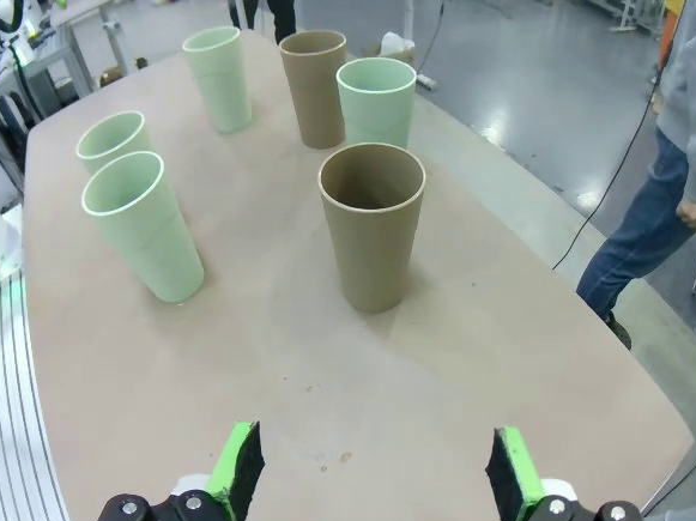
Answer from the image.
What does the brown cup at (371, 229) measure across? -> About 7.6 cm, judging by the image.
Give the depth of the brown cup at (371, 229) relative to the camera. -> I'd estimate 33.1 cm.
